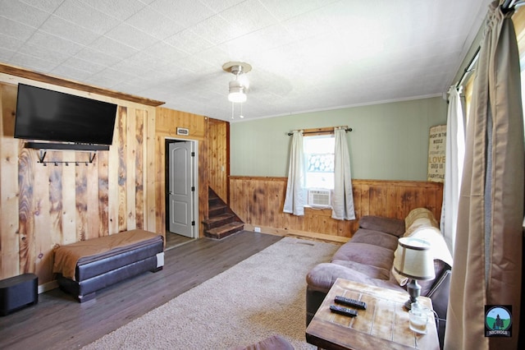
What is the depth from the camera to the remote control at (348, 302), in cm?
155.3
